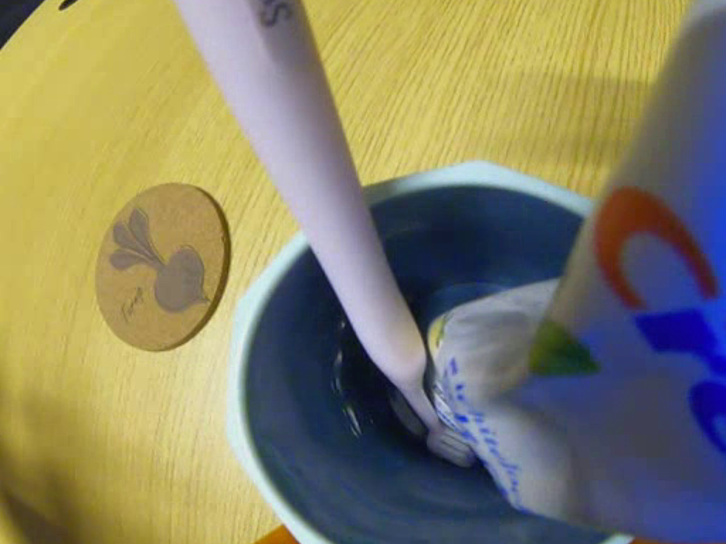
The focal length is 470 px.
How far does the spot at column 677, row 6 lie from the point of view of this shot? I'd estimate 18.0 cm.
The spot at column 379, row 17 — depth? Its depth is about 22.2 cm.
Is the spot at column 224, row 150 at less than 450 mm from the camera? Yes
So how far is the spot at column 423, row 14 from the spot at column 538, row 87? ~8.5 cm
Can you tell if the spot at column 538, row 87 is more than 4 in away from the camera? Yes
